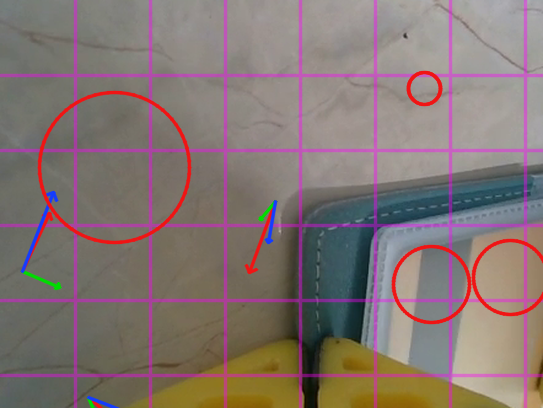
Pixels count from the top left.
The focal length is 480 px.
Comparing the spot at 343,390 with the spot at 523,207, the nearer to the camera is the spot at 343,390.
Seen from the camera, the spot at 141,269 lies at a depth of 7.4 cm.
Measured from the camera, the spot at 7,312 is 6.8 cm away.
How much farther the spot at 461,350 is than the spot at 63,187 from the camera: 3.8 cm.
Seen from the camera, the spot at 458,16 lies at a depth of 8.3 cm.
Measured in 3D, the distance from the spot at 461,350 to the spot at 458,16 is 6.9 cm.
